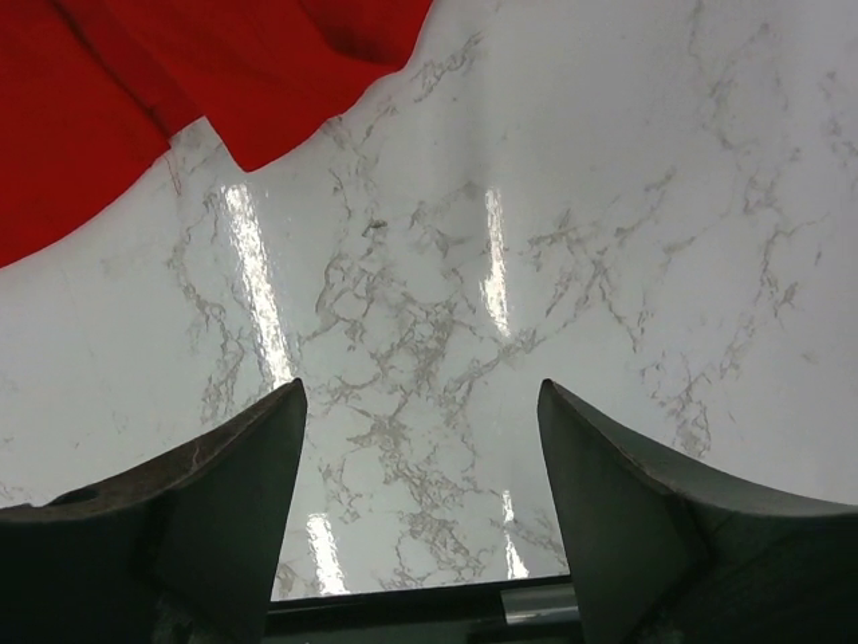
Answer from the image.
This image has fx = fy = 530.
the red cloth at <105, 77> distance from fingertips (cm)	20.6
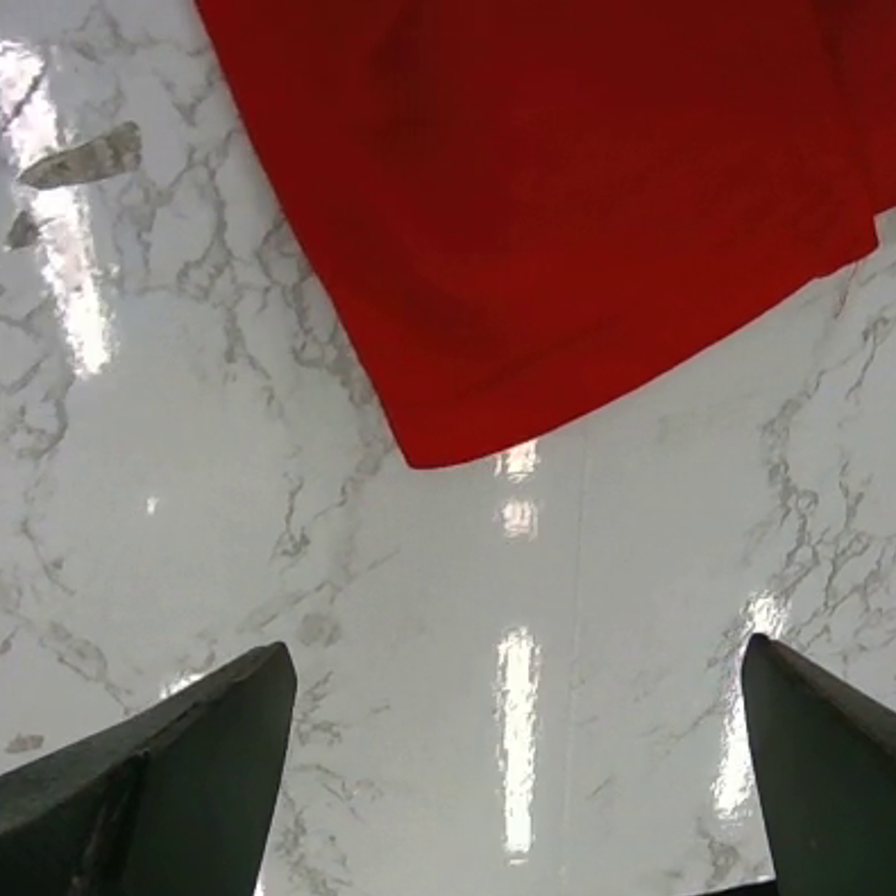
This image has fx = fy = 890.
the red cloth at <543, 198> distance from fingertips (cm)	11.2
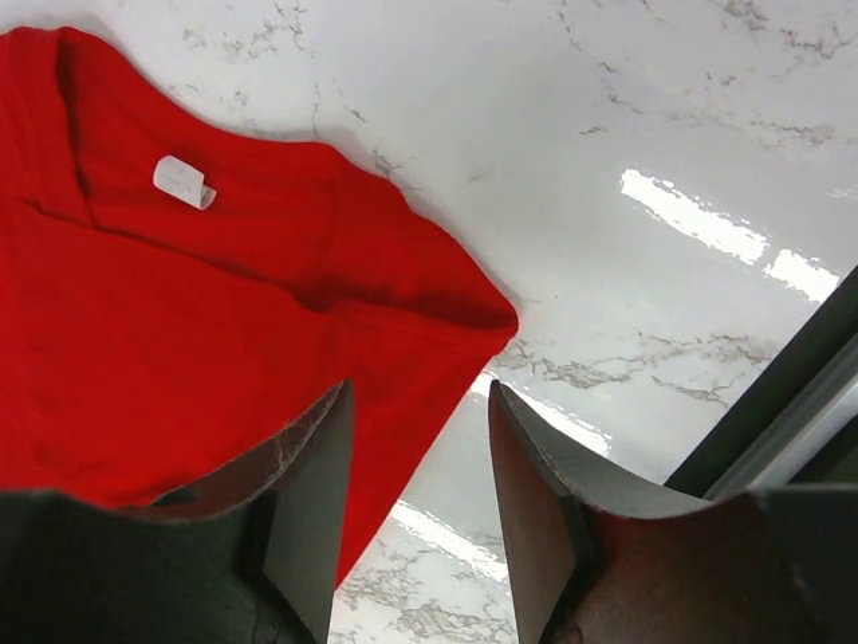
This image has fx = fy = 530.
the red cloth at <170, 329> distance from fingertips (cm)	16.5
